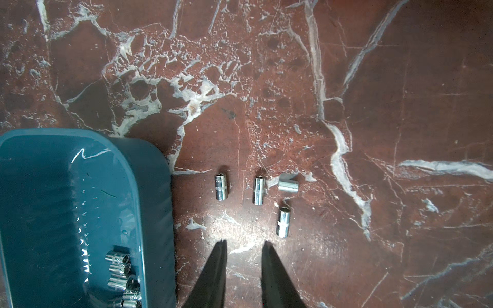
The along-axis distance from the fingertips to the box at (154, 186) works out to 0.06 metres.
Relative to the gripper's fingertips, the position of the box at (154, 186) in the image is higher.
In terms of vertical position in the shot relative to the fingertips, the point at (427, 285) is further down.
